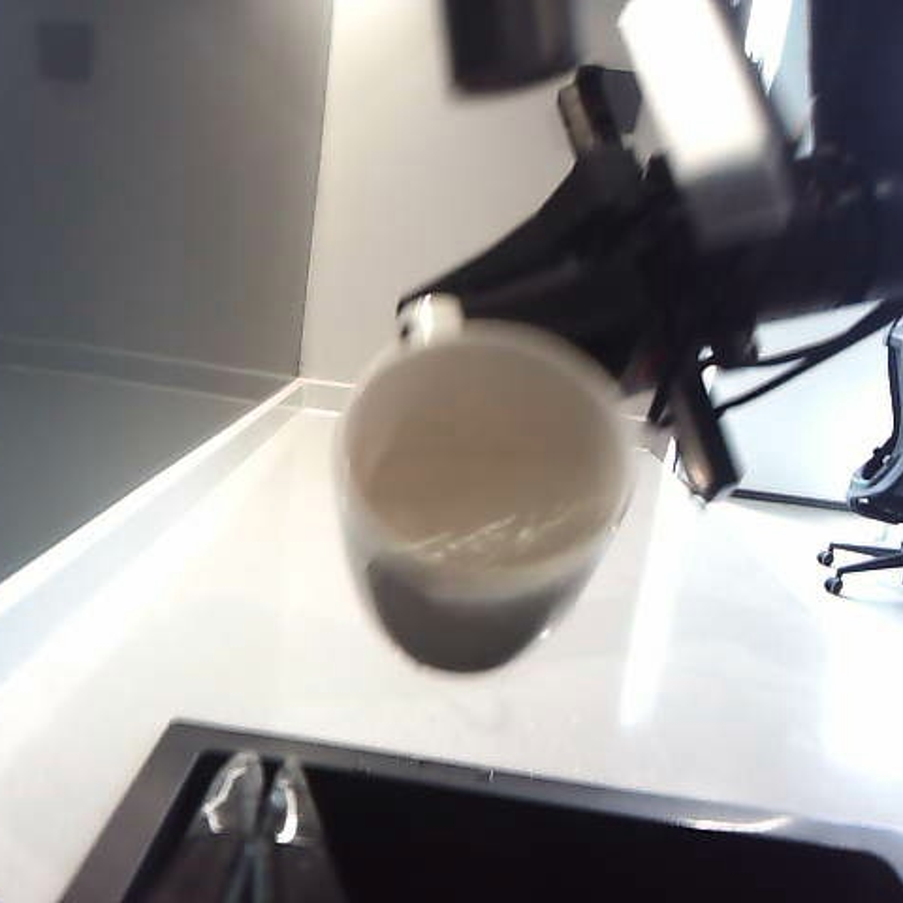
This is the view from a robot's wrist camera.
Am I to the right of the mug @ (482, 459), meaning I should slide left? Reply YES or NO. NO
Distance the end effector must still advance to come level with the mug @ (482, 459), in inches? 6.6in more.
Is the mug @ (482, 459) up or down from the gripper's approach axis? It's down.
